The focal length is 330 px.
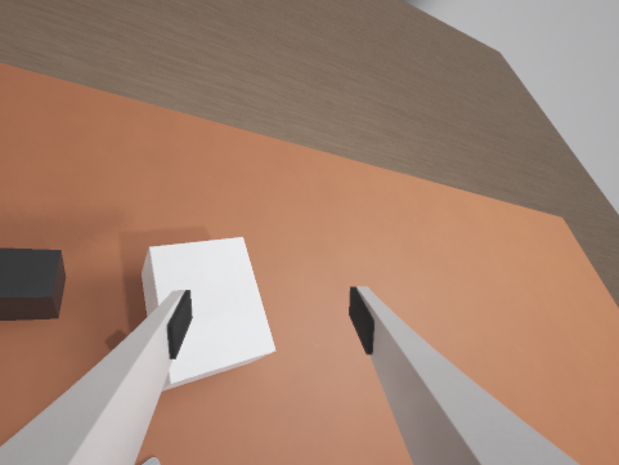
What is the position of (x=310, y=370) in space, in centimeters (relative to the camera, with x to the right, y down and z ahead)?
(-0.2, 14.9, 38.1)

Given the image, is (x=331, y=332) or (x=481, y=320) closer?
(x=331, y=332)

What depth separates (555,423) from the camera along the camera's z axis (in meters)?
0.54

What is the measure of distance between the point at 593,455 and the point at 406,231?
39.9 centimetres

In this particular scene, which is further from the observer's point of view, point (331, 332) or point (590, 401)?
point (590, 401)

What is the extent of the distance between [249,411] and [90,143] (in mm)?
345

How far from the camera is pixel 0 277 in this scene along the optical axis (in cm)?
22.4

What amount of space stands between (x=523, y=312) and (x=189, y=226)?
1.913 ft

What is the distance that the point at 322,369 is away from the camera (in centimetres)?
38.9

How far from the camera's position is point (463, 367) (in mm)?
499

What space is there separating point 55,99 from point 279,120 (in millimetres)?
1570

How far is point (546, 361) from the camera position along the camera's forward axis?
59.7 centimetres

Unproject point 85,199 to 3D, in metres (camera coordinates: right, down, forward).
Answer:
(-0.244, -0.037, 0.336)

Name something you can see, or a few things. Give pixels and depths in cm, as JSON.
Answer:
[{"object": "block", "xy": [4, 284], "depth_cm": 22.3}, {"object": "box", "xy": [215, 305], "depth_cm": 29.1}]

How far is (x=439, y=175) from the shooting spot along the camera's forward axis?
241.5cm

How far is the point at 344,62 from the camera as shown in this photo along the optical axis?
258.2 centimetres

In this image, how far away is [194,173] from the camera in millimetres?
422
